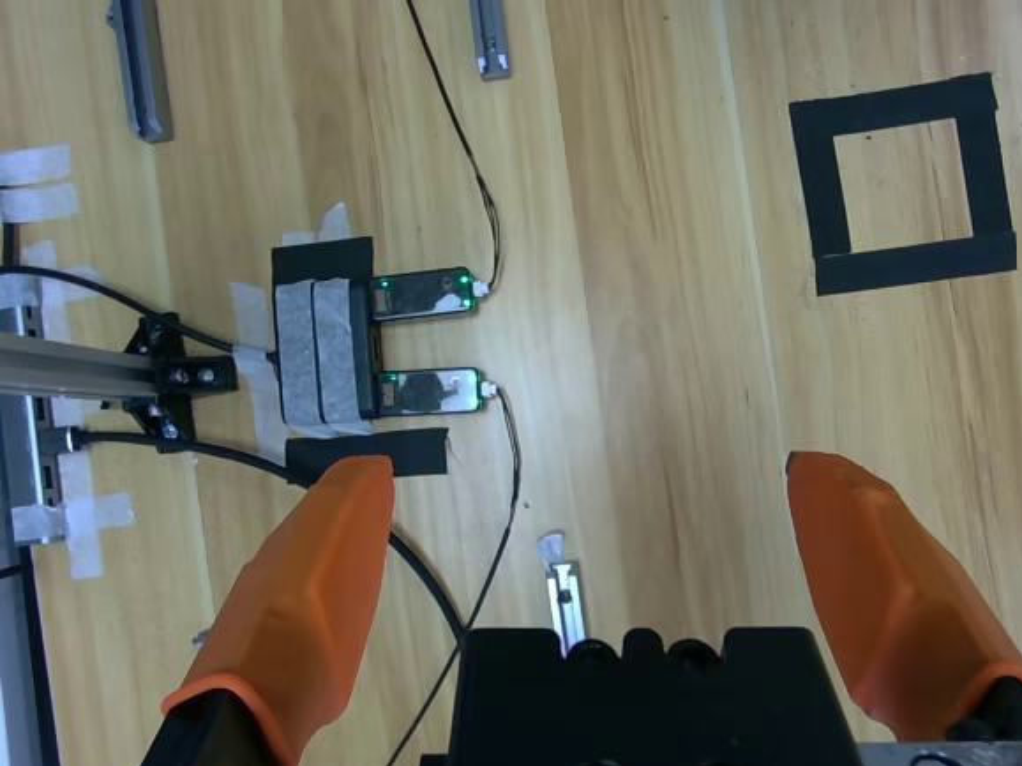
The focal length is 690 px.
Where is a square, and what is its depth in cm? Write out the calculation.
Location: (894, 110)
Endpoints: (803, 200), (1004, 171)
Span in the image = sqrt((1004 - 803)^2 + (200 - 171)^2) = 203 px
Real span ≈ 10.3 cm
Depth = focal length * real span / span in the image = 690 * 10.3 / 203 = 35.0 cm
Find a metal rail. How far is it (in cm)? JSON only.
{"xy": [69, 362], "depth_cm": 29.4}
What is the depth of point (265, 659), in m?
0.091
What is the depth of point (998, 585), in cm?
35.3
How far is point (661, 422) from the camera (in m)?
0.363
